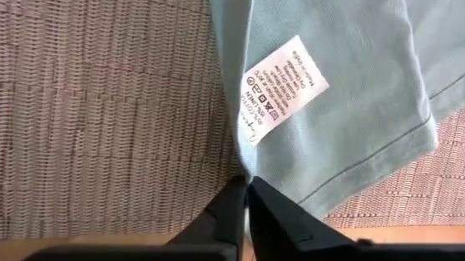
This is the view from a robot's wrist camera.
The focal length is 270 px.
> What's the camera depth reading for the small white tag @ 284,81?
Roughly 11.3 cm
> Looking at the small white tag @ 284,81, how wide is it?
Roughly 2.6 cm
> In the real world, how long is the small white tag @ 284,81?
Roughly 4.1 cm
